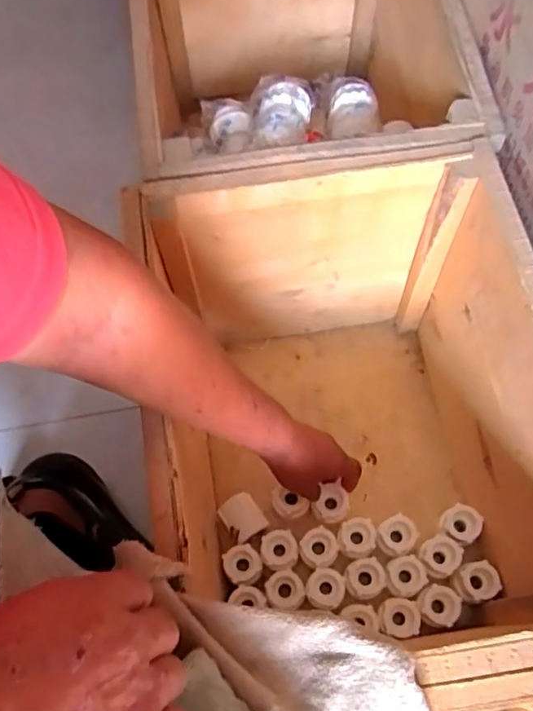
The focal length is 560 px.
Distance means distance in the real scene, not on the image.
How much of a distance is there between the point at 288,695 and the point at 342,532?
27.4 cm

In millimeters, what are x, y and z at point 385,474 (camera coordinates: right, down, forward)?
(139, 140, 642)

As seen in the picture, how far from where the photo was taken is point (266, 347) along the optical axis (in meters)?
0.723

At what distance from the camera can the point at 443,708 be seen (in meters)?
0.306

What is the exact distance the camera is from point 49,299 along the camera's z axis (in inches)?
9.82

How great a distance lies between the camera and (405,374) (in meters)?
0.690

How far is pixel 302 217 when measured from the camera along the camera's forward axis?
544 millimetres

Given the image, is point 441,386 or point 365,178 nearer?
point 365,178

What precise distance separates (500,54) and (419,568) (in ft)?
1.630

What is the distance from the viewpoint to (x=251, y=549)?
1.849 feet

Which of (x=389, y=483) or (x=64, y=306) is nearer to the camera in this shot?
(x=64, y=306)

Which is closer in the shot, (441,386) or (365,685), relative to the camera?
(365,685)

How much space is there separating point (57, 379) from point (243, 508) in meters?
0.296

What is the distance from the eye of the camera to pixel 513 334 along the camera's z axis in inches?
18.15

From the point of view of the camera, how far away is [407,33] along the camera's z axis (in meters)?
0.747

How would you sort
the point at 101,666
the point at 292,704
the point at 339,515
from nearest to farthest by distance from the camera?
the point at 101,666, the point at 292,704, the point at 339,515

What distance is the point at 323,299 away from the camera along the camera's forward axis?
0.673m

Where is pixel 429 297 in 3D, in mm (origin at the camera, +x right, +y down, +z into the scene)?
(185, -62, 652)

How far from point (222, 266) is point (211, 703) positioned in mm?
417

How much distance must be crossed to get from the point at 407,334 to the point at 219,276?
26.1 cm

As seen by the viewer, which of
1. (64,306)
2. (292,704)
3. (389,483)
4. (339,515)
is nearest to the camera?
(64,306)

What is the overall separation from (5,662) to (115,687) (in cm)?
3.6

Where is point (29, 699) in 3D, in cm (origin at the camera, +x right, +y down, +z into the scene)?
(-6.7, 9.6, 14.7)
